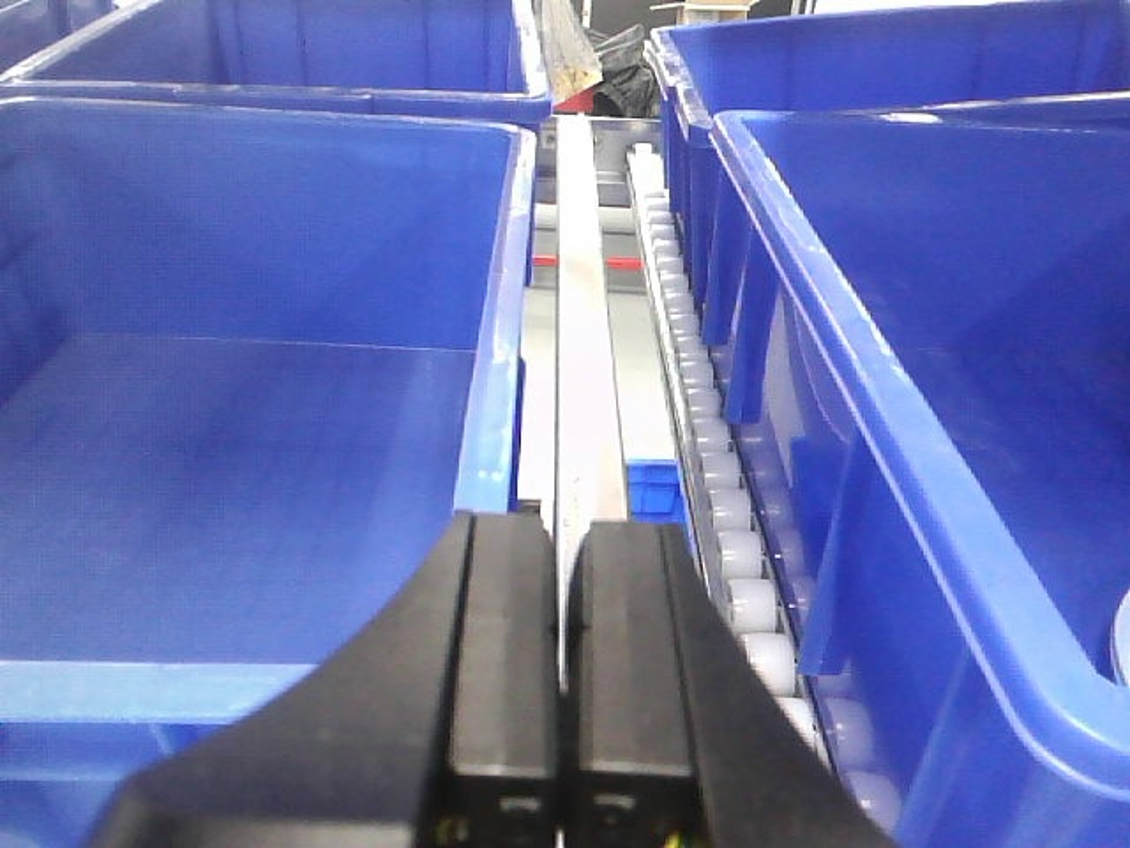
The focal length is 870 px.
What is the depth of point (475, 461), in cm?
25.0
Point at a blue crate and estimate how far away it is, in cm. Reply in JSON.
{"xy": [385, 57], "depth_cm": 102.0}
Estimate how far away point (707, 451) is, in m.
0.54
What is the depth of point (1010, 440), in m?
0.54
